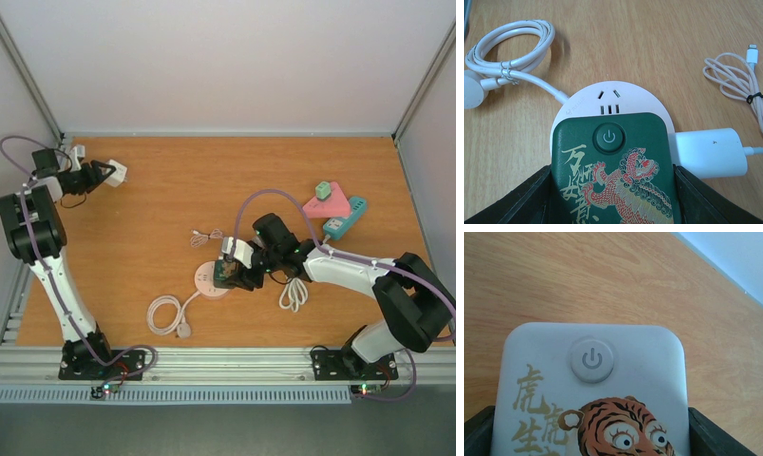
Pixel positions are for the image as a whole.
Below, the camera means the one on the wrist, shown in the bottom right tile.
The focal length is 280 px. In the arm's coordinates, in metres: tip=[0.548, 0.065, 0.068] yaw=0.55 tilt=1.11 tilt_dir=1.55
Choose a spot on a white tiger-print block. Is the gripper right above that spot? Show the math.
White tiger-print block: pixel (594, 418)
Where the gripper would land: (589, 421)
Gap right in the image ~ -0.012 m
Gap up in the image ~ -0.001 m
Image right, in the arm's axes = (cos(yaw), sin(yaw)) = (cos(0.55), sin(0.55)) = (0.853, 0.523)
Image up, in the arm's axes = (-sin(yaw), cos(yaw)) = (-0.523, 0.853)
Move = gap right * image right + gap up * image up = -0.012 * (0.853, 0.523) + (-0.001) * (-0.523, 0.853) = (-0.010, -0.007) m
New position = tip + move = (0.548, 0.065) + (-0.010, -0.007) = (0.538, 0.058) m
Distance to move = sqrt((-0.010)**2 + (-0.007)**2) = 0.012 m
Lined up (within 0.02 m)? 0.012 < 0.02, so yes
